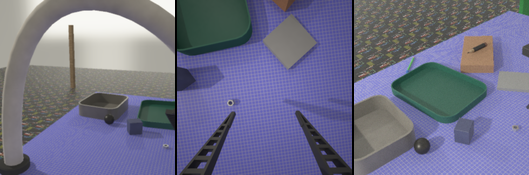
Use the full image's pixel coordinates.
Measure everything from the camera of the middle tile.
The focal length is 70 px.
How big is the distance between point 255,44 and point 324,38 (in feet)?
0.640

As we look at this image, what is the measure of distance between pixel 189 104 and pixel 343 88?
43.4 cm

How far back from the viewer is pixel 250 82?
18.2 centimetres

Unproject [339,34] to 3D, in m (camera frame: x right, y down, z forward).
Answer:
(0.209, -0.149, 0.183)

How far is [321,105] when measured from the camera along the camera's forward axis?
18.6 centimetres

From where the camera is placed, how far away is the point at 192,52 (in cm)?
16.8

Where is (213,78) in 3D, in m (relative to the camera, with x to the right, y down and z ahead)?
(-0.142, -0.025, 0.181)

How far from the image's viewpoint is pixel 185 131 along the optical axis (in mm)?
182

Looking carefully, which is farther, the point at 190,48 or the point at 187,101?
the point at 187,101

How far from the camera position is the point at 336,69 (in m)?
0.185

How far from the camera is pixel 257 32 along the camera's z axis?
180 mm

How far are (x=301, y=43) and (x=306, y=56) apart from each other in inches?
1.49

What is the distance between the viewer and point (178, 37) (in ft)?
0.573

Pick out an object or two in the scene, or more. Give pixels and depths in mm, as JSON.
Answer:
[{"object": "tile", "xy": [289, 41], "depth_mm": 172}, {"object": "nut", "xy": [229, 103], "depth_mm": 179}]

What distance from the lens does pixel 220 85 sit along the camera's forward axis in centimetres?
18.1

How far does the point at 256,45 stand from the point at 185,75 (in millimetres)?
194
